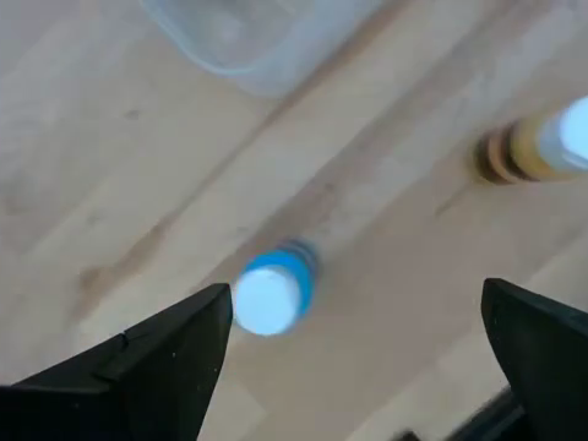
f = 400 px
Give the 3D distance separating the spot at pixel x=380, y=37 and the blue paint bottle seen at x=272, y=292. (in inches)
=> about 6.7 inches
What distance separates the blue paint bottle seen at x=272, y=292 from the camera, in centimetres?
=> about 15.6 centimetres
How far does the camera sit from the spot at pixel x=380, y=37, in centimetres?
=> about 23.5 centimetres
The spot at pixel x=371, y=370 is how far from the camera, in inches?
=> about 9.8 inches
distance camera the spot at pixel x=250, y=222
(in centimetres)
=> about 25.5 centimetres
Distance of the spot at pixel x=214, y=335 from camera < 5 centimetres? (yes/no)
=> no
